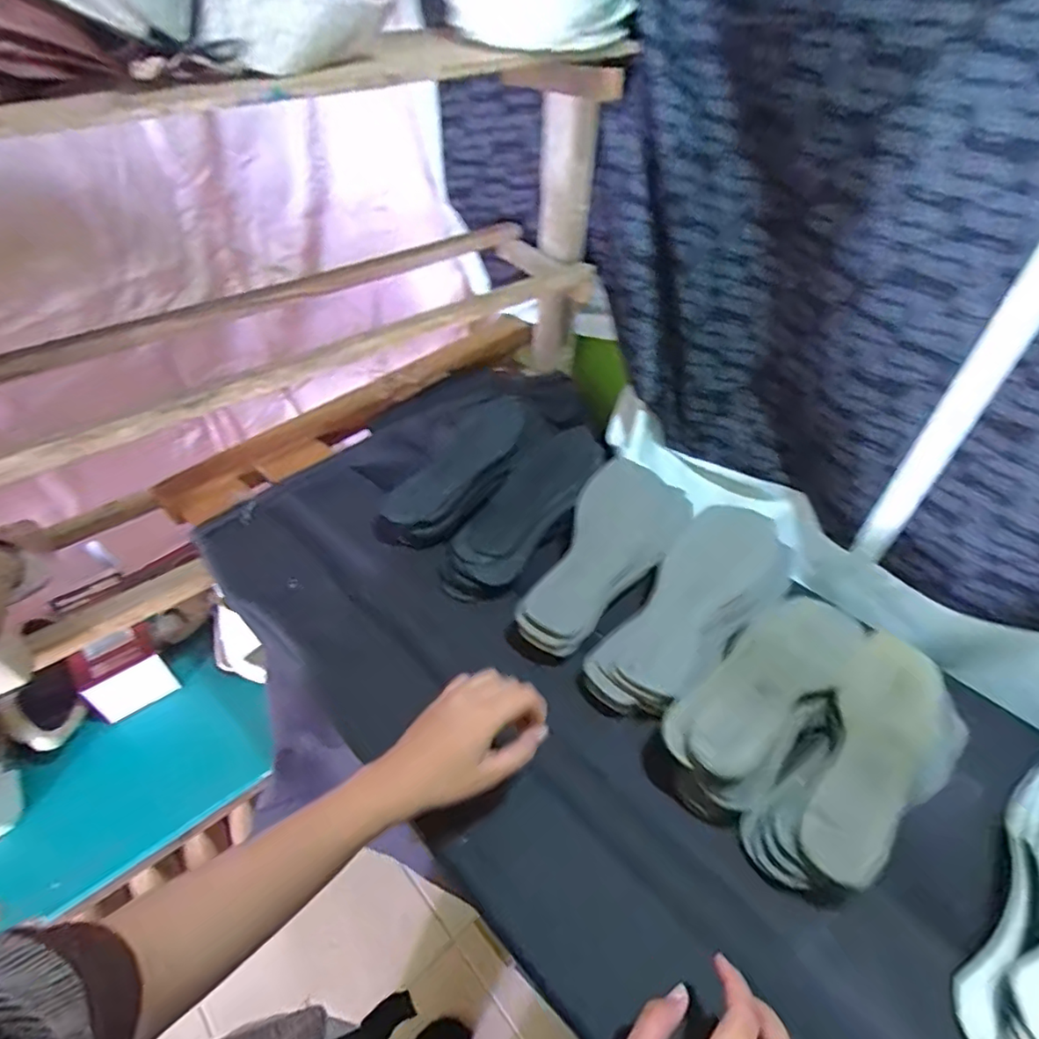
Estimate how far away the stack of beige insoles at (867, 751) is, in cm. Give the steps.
Opposite edges: (935, 664), (780, 886)
Real span: about 22.7 cm
Apparent span = sqrt((935 - 780)^2 + (886 - 664)^2) = 271 px
Focal length: about 580 px
Depth = focal length * real span / apparent span = 580 * 22.7 / 271 = 48.6 cm
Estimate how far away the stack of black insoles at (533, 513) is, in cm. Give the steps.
Opposite edges: (591, 430), (450, 595)
Real span: about 25.8 cm
Apparent span = sqrt((591 - 450)^2 + (595 - 430)^2) = 217 px
Depth = focal length * real span / apparent span = 580 * 25.8 / 217 = 69.0 cm
